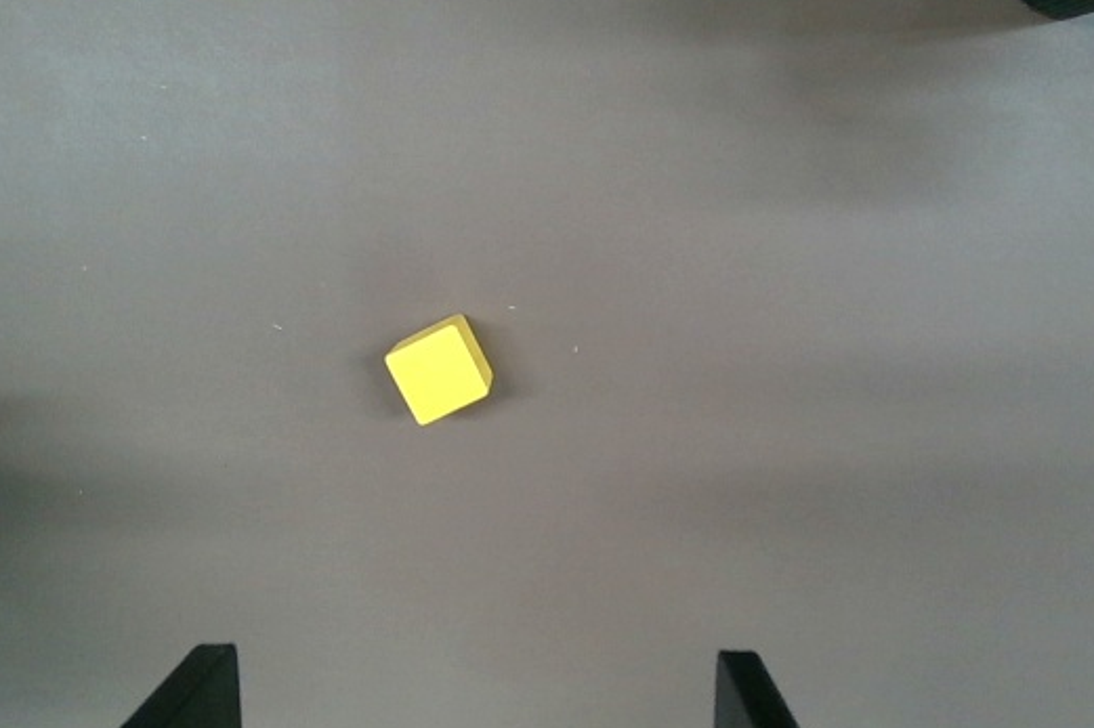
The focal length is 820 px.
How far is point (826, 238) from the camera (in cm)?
52.8
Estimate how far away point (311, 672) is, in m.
0.60
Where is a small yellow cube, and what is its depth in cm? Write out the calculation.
Position in the image: (439, 372)
Edges: (420, 330), (460, 409)
Size in the image = sqrt((460 - 420)**2 + (409 - 330)**2) = 89 px
Actual size ~ 5.4 cm
Distance from the camera = focal length * actual size / size in the image = 820 * 5.4 / 89 = 49.8 cm
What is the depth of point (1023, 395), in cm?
55.0
